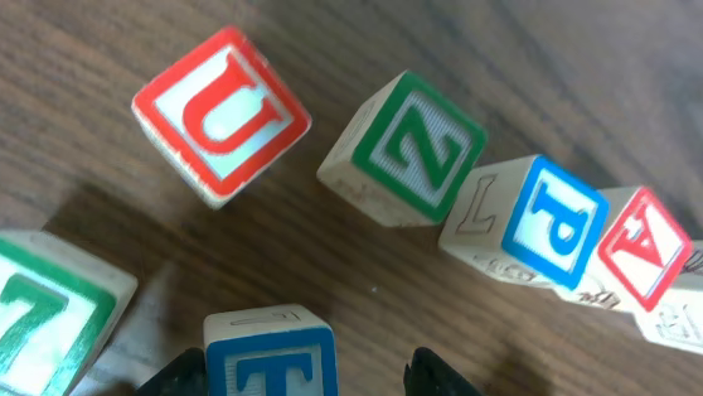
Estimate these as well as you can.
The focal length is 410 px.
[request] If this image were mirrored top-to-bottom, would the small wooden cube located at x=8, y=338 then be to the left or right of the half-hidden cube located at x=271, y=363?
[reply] left
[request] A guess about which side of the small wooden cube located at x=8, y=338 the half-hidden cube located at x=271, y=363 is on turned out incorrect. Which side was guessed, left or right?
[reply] left
